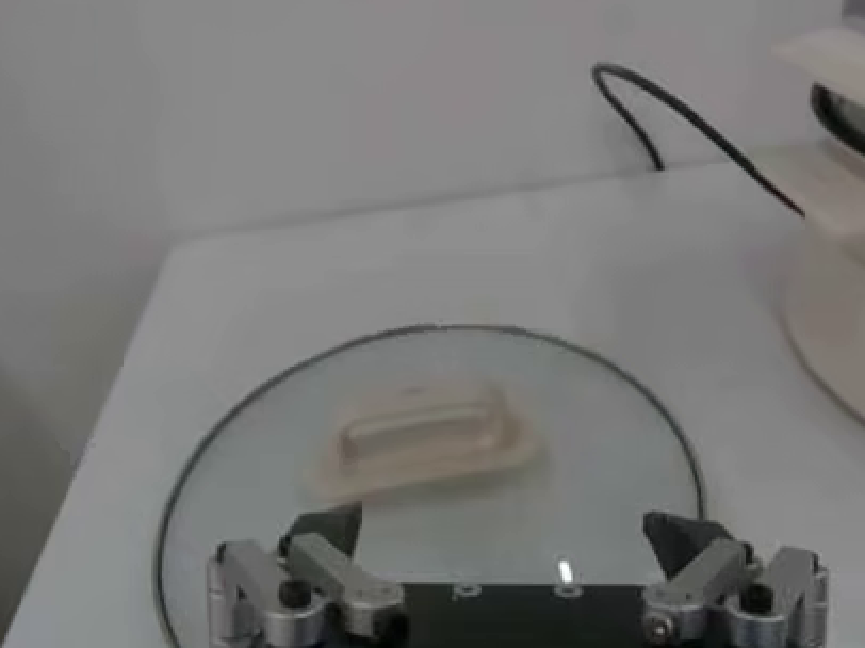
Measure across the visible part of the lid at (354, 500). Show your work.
Physical size ~ 28.0 cm
Opposite edges: (158, 552), (669, 417)
Apparent size = sqrt((669 - 158)**2 + (552 - 417)**2) = 529 px
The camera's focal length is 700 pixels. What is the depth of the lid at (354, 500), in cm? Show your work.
Distance from the camera = focal length * physical size / apparent size = 700 * 28.0 / 529 = 37.1 cm
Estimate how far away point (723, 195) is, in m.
0.61
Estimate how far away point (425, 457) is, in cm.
34.1
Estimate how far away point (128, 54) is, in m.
0.54
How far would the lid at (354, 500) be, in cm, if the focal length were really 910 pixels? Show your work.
Distance from the camera = focal length * physical size / apparent size = 910 * 28.0 / 529 = 48.2 cm
